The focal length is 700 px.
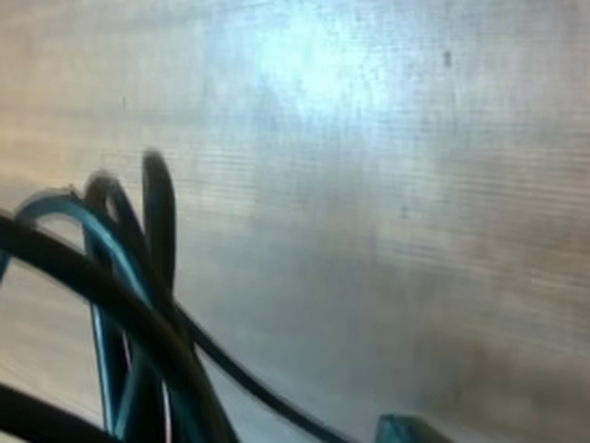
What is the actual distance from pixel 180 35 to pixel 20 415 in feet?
0.982

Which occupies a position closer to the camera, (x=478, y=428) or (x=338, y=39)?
(x=478, y=428)

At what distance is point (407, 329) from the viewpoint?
294mm

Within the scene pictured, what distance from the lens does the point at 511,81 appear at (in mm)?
268

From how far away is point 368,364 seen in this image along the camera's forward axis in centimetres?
30.4

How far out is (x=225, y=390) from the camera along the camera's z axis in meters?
0.349

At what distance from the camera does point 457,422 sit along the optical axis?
28.3 centimetres

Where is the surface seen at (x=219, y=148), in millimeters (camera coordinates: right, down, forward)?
(-39, -37, 349)

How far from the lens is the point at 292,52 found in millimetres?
323

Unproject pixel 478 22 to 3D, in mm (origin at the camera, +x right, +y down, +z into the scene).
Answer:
(68, -75, 274)

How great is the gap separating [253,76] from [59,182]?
163mm

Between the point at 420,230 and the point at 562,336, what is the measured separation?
0.063 m

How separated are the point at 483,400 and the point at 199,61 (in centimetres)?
20.5

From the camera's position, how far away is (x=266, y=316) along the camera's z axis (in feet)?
1.094

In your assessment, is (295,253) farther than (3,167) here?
No

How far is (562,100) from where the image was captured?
259 mm

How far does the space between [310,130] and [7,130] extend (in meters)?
0.251

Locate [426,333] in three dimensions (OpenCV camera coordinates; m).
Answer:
(0.050, 0.044, 0.289)

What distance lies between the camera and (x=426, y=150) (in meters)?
0.287

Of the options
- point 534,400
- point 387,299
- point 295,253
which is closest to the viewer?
point 534,400

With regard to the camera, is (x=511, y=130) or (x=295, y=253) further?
(x=295, y=253)

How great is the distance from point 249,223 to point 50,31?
20.4 centimetres

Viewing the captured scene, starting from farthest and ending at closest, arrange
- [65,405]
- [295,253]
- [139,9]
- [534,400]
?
[65,405] → [139,9] → [295,253] → [534,400]
